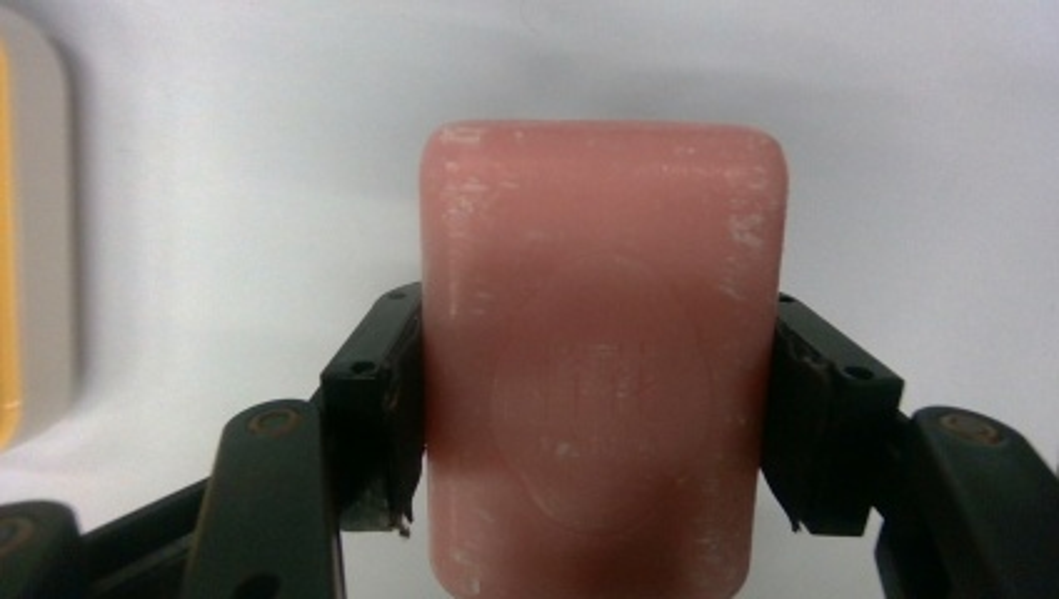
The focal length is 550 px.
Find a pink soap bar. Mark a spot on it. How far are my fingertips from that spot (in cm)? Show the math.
Where the fingertips would meet: at (571, 330), depth ≈ 11.2 cm
Pink soap bar: at (605, 223), depth ≈ 6.5 cm
Forward = object depth − fingertip depth = 6.5 − 11.2 = -4.7 cm
Right of the fingertips ≈ 0.0 cm
Down from the fingertips ≈ -1.6 cm
Distance = √(forward² + right² + down²) = √((-4.7)² + 0.0² + (-1.6)²) = 5.0 cm
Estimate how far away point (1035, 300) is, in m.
0.183
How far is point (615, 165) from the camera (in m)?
0.065
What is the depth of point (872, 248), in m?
0.179
